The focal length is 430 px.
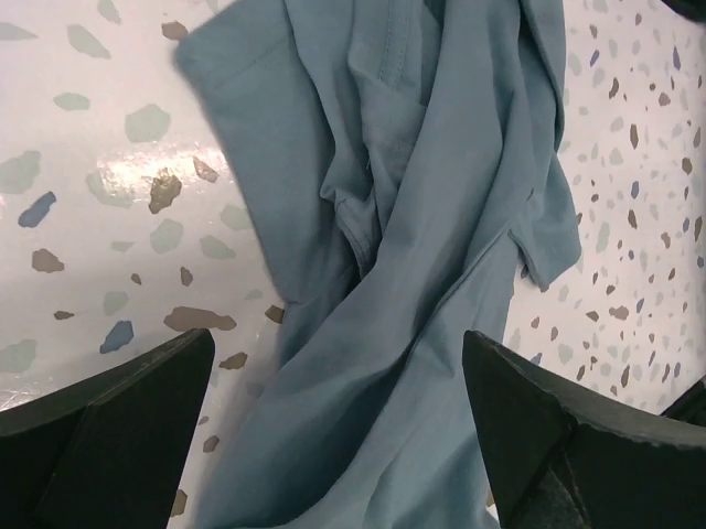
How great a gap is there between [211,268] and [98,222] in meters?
0.048

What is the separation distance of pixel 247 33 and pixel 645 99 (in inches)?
13.81

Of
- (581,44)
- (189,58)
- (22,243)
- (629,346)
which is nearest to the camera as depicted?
(22,243)

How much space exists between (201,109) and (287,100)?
0.042 metres

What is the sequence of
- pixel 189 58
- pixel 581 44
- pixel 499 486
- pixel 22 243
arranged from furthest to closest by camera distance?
pixel 581 44 > pixel 189 58 > pixel 22 243 > pixel 499 486

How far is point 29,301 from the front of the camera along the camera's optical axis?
163mm

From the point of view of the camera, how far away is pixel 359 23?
0.211 m

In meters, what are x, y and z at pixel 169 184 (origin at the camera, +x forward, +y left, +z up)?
(0.186, 0.083, 0.036)

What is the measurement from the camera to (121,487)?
91 millimetres

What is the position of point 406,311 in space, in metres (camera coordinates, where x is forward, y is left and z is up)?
(0.218, -0.023, -0.022)

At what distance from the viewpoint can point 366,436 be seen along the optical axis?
0.618ft

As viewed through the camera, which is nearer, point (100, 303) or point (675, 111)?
point (100, 303)

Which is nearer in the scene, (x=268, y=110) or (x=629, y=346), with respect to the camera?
(x=268, y=110)

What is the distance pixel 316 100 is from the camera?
0.714 feet

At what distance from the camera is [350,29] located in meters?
0.214

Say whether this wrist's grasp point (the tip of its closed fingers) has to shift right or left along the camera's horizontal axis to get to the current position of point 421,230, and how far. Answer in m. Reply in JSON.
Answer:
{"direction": "right", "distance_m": 0.037}

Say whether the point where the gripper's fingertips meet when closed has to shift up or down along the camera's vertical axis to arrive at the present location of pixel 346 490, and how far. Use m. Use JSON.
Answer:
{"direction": "down", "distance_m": 0.069}

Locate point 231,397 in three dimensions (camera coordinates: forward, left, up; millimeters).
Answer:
(204, 61, -62)

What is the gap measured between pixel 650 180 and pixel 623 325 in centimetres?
13.3

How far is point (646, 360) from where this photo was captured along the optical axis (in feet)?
1.305

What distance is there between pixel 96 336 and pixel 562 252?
0.286m

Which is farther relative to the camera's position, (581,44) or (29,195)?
(581,44)

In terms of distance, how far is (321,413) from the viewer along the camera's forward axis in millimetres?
208

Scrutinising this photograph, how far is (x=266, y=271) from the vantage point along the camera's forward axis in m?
0.210

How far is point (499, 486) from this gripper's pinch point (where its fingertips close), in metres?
0.066

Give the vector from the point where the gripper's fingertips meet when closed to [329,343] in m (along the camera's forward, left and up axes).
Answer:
(0.059, 0.007, -0.012)

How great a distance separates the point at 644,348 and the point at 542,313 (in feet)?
0.513
